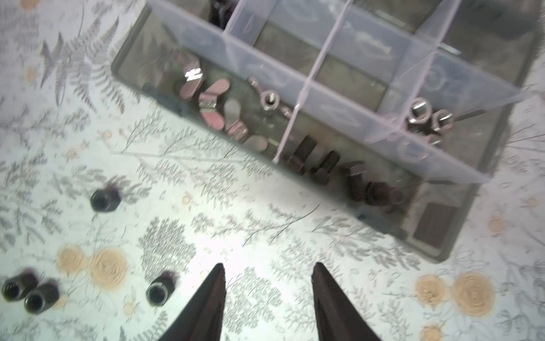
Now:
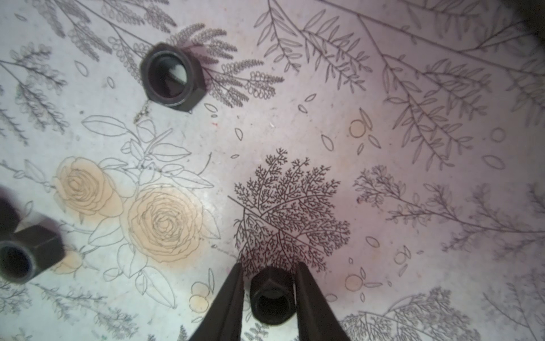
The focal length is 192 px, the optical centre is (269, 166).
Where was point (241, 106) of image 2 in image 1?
[135, 203]
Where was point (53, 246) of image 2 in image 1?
[54, 292]
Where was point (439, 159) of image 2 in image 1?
[225, 204]
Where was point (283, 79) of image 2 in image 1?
[151, 188]
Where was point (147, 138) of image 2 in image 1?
[97, 226]
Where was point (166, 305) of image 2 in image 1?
[112, 315]
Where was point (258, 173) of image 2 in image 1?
[148, 230]
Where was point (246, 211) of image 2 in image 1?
[145, 250]
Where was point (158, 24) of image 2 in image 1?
[99, 179]
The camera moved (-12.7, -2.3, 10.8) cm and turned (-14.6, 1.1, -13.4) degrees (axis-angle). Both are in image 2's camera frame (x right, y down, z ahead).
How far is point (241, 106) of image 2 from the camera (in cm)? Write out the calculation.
Same point in image 1: (135, 203)
Lens distortion: small
With the camera's turn undone = (135, 203) rotated by (14.6, -1.1, 13.4) degrees = (130, 121)
Disparity in x = 130 − 241 = -111 px
Pixels from centre = 130 − 269 = -139 px
Depth = (focal length × move right − pixels from centre × move ahead) ÷ disparity = (192 × (-12.7) − (-139) × 10.8) ÷ (-111) = (-2438.4 − (-1501.2)) ÷ (-111) = -937.2 ÷ (-111) = 8.4 cm
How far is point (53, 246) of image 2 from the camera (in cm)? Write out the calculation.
Same point in image 1: (54, 292)
Lens distortion: small, but non-square pixels can throw off triangulation
Depth ≈ 9.3 cm
